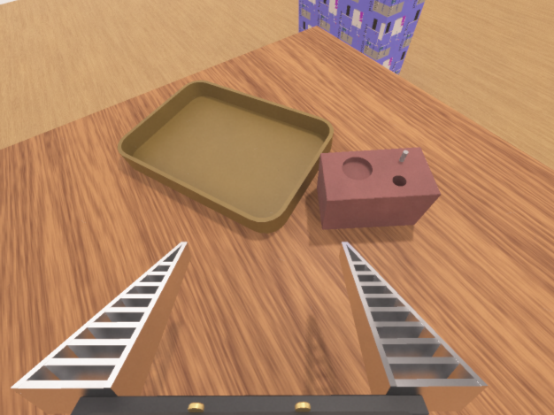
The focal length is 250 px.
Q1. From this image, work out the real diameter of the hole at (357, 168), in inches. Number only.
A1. 1.0

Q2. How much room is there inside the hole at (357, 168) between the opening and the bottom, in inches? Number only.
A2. 0.2

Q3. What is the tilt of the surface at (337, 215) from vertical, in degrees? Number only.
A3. 0

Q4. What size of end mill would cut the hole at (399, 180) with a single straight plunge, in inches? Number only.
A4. 0.4

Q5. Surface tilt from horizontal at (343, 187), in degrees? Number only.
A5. 0

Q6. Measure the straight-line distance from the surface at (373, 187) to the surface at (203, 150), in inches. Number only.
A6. 8.1

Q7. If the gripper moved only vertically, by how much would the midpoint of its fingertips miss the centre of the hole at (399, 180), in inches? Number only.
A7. 4.9

